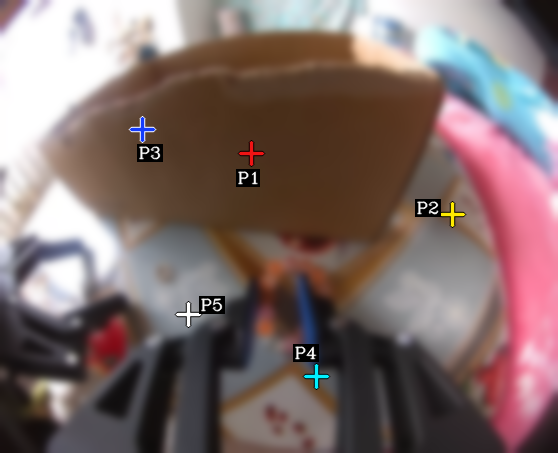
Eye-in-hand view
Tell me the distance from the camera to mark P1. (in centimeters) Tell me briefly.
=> Estimated at 9.2 cm.
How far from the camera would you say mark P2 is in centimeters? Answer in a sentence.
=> I'd say 12.6 cm.
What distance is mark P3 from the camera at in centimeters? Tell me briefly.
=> Approximately 8.3 cm.
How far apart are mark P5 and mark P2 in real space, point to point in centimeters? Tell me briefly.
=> ~20.7 cm
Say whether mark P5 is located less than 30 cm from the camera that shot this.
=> Yes.
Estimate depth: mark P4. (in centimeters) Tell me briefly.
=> Looks like 9.8 cm.
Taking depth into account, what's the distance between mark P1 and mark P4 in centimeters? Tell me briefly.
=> Roughly 12.1 cm in a straight line.
